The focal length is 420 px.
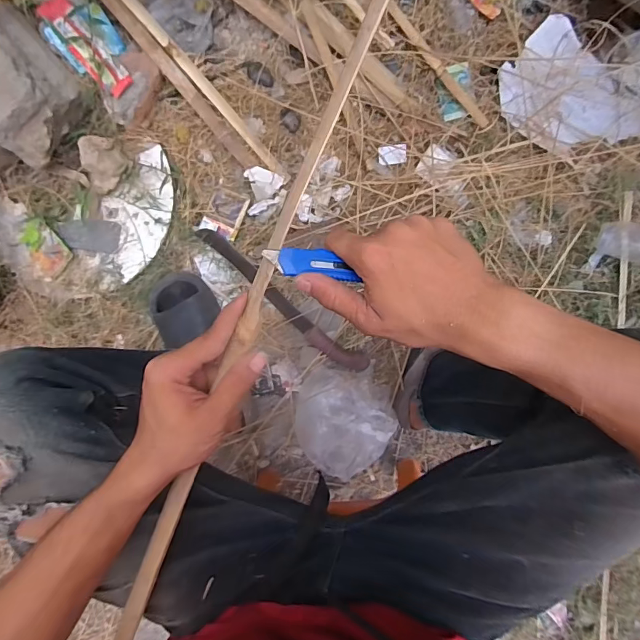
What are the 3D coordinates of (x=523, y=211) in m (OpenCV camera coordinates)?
(0.384, -0.205, 0.786)

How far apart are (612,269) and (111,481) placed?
856 millimetres

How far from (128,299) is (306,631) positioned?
649 mm

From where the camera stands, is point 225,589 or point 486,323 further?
point 225,589

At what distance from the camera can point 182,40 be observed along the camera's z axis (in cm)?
77.0

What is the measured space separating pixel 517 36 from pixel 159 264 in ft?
2.58

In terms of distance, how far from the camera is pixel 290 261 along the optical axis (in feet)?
1.04

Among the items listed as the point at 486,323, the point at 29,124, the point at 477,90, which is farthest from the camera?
the point at 477,90

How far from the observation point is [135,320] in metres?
0.81

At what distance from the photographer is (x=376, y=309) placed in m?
0.30

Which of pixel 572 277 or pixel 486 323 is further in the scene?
pixel 572 277

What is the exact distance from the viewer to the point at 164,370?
0.32m

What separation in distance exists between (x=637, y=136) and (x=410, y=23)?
0.46 meters

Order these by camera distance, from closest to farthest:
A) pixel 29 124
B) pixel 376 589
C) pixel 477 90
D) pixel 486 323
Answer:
pixel 486 323
pixel 376 589
pixel 29 124
pixel 477 90

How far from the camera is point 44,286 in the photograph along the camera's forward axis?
0.80 m

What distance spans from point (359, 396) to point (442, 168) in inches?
17.54

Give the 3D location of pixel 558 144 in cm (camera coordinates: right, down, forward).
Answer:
(42.3, -31.2, 73.8)

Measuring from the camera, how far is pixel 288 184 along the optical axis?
0.81 metres

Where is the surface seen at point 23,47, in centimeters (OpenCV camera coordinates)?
(-47.2, -43.3, 66.2)

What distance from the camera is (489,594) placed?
419 millimetres

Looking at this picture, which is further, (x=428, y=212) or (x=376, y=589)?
(x=428, y=212)

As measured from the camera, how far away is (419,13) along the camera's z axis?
0.75 metres

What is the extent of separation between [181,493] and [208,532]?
0.11 m
